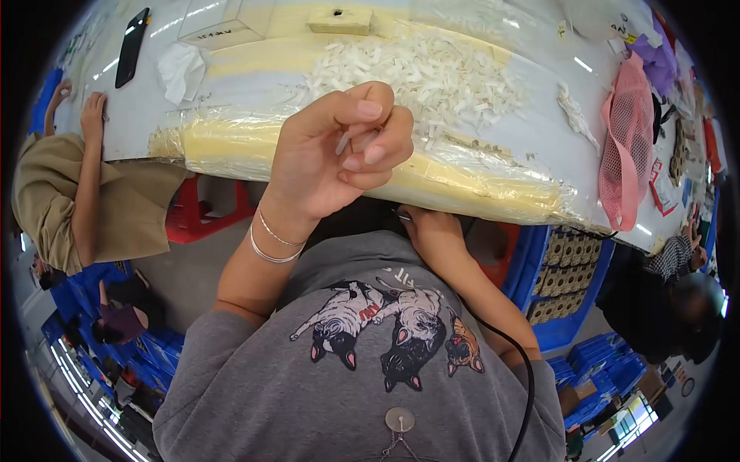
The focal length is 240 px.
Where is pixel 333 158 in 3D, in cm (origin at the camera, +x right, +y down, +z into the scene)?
(-3.2, -6.2, 18.4)

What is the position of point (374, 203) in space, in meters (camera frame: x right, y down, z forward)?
(0.003, -0.057, 0.424)

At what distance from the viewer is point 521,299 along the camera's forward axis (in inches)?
20.57

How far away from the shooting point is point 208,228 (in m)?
0.671

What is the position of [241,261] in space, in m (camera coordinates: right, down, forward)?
(-0.153, 0.030, 0.245)

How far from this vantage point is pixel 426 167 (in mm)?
238

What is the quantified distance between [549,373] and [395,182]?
0.327m

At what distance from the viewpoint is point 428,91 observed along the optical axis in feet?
0.668

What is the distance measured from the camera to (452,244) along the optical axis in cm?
32.6

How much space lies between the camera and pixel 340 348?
0.184 metres

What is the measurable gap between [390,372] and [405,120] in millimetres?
210

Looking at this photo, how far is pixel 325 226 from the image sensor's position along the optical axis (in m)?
0.448

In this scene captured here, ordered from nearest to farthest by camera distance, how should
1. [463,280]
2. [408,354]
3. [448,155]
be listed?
[408,354], [448,155], [463,280]

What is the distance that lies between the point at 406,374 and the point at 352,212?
30.6 cm

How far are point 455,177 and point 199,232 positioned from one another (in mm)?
762

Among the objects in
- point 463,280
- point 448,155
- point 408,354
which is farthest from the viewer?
point 463,280

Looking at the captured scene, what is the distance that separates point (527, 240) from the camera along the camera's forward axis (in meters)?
0.524

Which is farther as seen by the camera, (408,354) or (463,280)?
(463,280)

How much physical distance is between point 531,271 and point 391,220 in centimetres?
39.9

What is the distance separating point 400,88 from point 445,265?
0.239 meters

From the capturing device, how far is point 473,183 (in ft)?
0.794

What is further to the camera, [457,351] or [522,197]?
[522,197]
